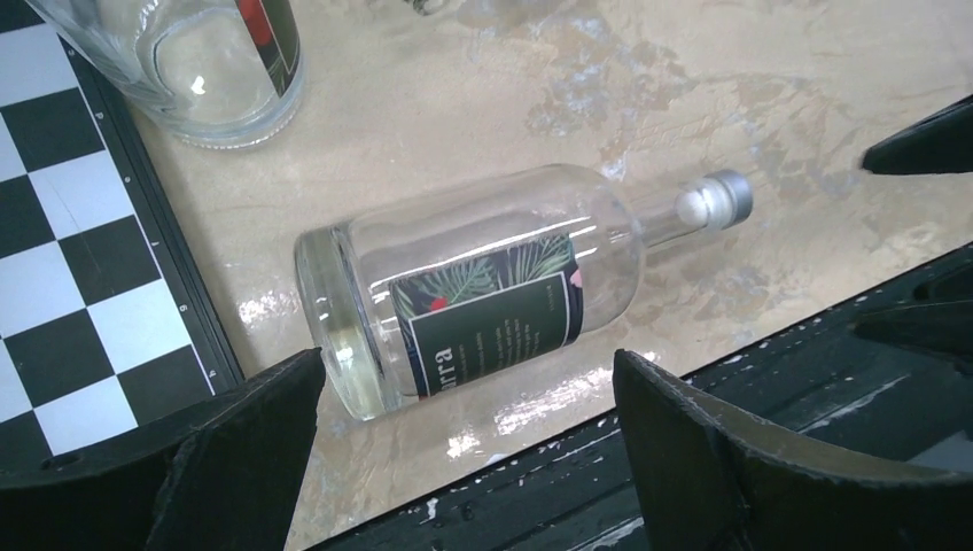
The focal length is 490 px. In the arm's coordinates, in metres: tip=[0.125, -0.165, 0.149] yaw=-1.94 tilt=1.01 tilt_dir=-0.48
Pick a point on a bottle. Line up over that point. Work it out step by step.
Bottle: pixel (460, 280)
Where the gripper would land: (446, 360)
Offset right in the image: about 0.004 m
Offset up in the image: about 0.033 m
Image right, in the arm's axes = (cos(yaw), sin(yaw)) = (cos(-1.94), sin(-1.94)) = (-0.361, -0.933)
Image up, in the arm's axes = (-sin(yaw), cos(yaw)) = (0.933, -0.361)
Move = offset right * image right + offset up * image up = 0.004 * (-0.361, -0.933) + 0.033 * (0.933, -0.361) = (0.029, -0.016) m
Goal = tip + move = (0.125, -0.165) + (0.029, -0.016) = (0.154, -0.181) m
Length of the move = sqrt(0.029^2 + (-0.016)^2) = 0.033 m
Lined up before the move (within 0.02 m)? 0.033 >= 0.02, so no
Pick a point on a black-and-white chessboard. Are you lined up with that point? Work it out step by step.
Black-and-white chessboard: pixel (113, 355)
Where the gripper would land: (446, 360)
Offset right in the image: about -0.155 m
Offset up in the image: about 0.001 m
Image right, in the arm's axes = (cos(yaw), sin(yaw)) = (cos(-1.94), sin(-1.94)) = (-0.361, -0.933)
Image up, in the arm's axes = (-sin(yaw), cos(yaw)) = (0.933, -0.361)
Move = offset right * image right + offset up * image up = -0.155 * (-0.361, -0.933) + 0.001 * (0.933, -0.361) = (0.057, 0.144) m
Goal = tip + move = (0.125, -0.165) + (0.057, 0.144) = (0.182, -0.021) m
Length of the move = sqrt(0.057^2 + 0.144^2) = 0.155 m
Lined up (within 0.02 m)? 0.155 >= 0.02, so no
